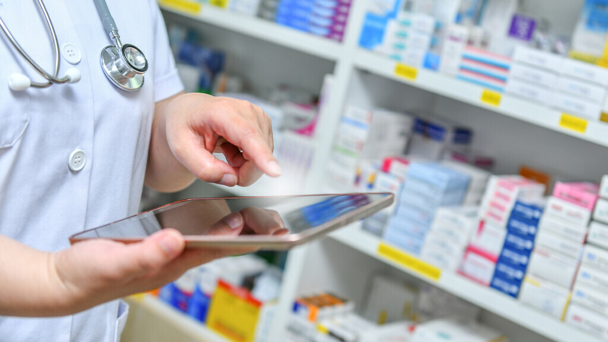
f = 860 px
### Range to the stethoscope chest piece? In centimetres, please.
69.7 cm

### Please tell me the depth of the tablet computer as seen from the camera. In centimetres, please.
62.0 cm

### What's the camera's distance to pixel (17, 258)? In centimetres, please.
56.9 cm

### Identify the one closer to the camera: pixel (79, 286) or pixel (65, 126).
Pixel (79, 286)

